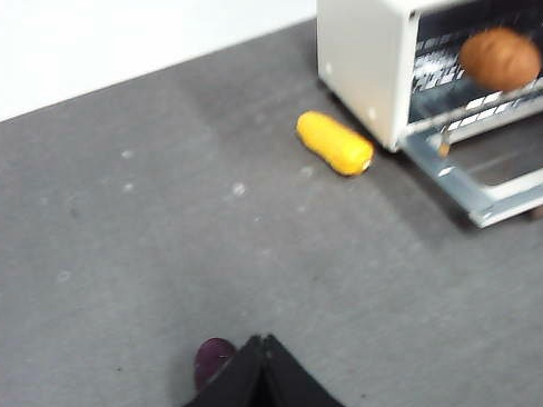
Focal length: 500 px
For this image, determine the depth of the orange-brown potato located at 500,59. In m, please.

0.534 meters or so.

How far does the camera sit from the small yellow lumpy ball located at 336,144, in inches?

Around 24.1 inches.

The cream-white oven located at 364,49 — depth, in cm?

Maybe 57.7 centimeters.

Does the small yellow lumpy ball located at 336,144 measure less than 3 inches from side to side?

yep

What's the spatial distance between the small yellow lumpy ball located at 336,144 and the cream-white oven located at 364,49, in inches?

Looks like 4.3 inches.

